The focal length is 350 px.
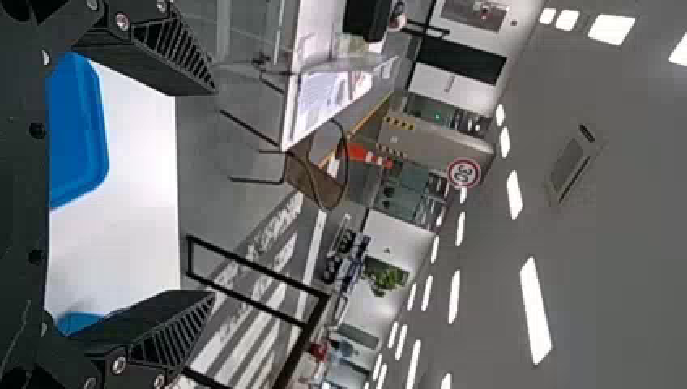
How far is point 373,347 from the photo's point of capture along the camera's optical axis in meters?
9.192

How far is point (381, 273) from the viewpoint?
9.849 m

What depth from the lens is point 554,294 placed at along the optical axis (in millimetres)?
3271

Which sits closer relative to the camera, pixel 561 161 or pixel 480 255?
pixel 561 161

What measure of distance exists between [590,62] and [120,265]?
17.856 feet

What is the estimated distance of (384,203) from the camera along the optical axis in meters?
10.539

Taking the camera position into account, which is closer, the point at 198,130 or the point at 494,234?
the point at 198,130

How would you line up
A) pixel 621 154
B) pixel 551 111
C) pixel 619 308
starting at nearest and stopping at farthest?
pixel 619 308 → pixel 621 154 → pixel 551 111

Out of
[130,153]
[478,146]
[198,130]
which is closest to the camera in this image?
[130,153]

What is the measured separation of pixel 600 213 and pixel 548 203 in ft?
3.586

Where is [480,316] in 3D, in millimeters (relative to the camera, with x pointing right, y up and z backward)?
(1949, -1769, -4986)

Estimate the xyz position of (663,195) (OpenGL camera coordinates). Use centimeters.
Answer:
(217.7, -1.4, -236.6)

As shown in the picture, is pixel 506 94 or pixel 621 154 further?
pixel 506 94

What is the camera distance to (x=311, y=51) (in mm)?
1094

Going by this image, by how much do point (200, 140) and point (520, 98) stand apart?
22.954ft

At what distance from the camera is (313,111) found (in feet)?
4.292

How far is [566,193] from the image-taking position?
146.71 inches

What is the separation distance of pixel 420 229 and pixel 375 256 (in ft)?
5.203

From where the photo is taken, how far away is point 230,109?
211.6 centimetres

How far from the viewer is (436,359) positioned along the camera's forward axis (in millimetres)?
6249

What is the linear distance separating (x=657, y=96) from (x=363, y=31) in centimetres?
292.4

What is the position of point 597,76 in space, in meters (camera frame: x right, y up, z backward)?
(2.946, 1.356, -4.041)

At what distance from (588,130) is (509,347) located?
98.31 inches
